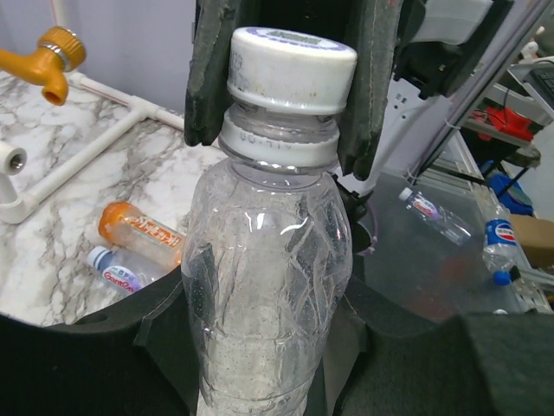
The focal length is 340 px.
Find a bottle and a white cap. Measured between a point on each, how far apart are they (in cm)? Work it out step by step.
Bottle: pixel (266, 264), depth ≈ 8.5 cm
White cap: pixel (283, 71), depth ≈ 7.1 cm
Difference across the image ≈ 4.3 cm
Depth difference = 8.5 − 7.1 = 1.4 cm
Total distance = √(difference across the image² + depth difference²) = √(4.3² + 1.4²) = 4.5 cm
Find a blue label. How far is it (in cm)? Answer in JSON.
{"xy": [499, 233], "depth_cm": 81.9}
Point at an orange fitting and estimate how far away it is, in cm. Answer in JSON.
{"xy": [61, 52], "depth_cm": 33.5}
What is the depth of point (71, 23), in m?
0.752
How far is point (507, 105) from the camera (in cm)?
75.9
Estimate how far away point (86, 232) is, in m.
0.551
